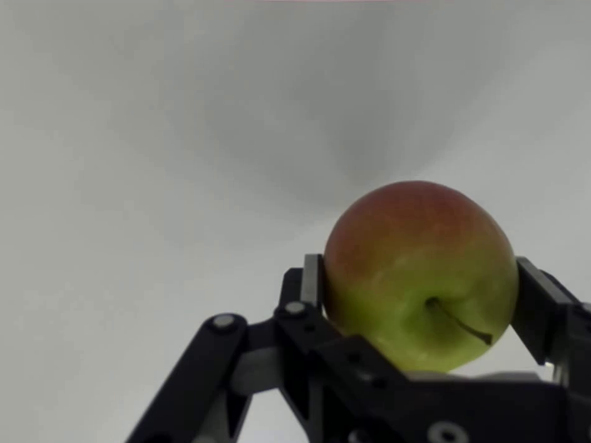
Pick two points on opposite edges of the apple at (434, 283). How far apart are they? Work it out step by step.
True size ≈ 6.8 cm
Endpoints: (337, 222), (506, 328)
Size in pixels = √((506 - 337)² + (328 - 222)²) = 199 px
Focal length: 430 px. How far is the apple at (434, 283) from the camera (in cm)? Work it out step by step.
Distance from the camera = focal length · true size / size in pixels = 430 · 6.8 / 199 = 14.7 cm
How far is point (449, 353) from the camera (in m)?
0.14
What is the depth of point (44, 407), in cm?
23.6
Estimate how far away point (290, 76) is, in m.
0.19
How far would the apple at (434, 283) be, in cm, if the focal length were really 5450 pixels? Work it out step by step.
Distance from the camera = focal length · true size / size in pixels = 5450 · 6.8 / 199 = 186.2 cm
